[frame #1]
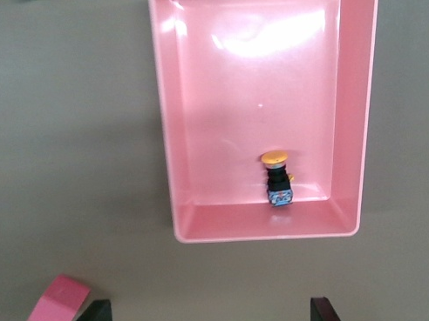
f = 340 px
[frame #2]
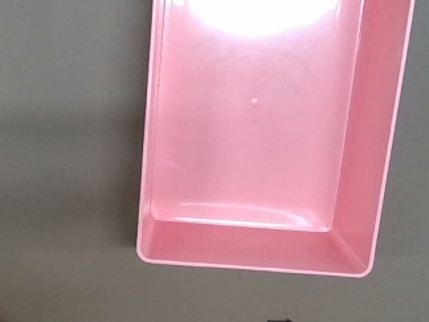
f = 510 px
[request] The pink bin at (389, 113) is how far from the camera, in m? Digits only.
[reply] 0.527
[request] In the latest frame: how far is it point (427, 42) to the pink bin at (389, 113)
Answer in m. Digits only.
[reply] 0.130
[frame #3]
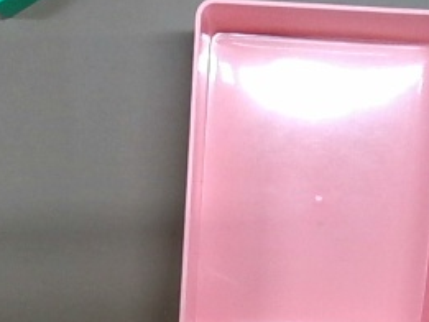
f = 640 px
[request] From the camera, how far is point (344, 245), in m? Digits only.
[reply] 0.608
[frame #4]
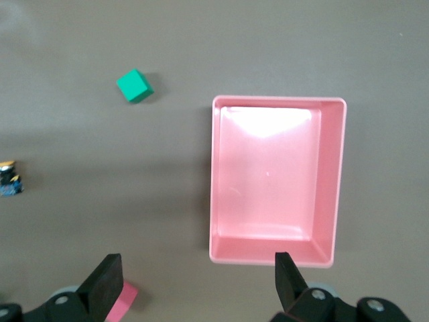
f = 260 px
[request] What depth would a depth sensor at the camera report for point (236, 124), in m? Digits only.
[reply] 0.576
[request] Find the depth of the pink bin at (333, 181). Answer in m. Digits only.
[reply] 0.501
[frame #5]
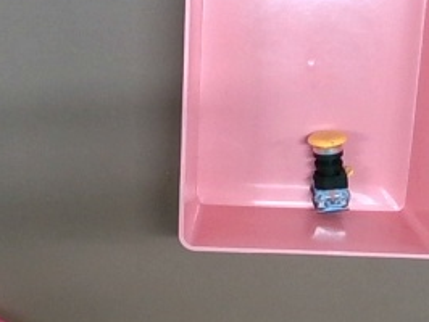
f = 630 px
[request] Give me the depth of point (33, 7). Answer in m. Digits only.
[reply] 0.611
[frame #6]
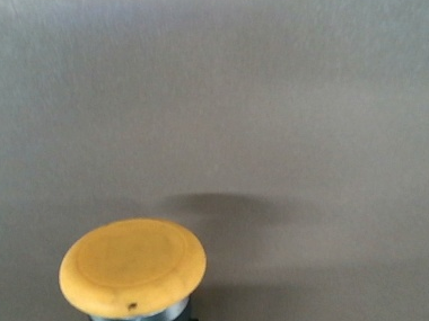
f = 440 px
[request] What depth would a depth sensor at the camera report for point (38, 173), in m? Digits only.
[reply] 0.147
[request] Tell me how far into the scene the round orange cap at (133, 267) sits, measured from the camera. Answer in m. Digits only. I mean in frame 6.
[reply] 0.112
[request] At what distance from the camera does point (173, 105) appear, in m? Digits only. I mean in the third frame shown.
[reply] 0.600
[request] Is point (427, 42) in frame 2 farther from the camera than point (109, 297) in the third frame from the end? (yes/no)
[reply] Yes.
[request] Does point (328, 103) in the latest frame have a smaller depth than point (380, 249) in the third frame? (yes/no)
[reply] Yes.
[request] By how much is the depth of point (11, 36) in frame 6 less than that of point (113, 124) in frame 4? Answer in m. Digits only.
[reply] 0.456
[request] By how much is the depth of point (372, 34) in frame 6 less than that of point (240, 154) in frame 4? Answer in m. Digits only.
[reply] 0.455
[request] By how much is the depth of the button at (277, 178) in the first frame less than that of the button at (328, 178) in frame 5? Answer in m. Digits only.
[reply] 0.129
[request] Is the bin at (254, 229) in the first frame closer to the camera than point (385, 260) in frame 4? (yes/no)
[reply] Yes.
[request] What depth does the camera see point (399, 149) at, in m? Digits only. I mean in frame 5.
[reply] 0.640
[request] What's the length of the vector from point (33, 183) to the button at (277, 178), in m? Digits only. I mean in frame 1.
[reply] 0.379
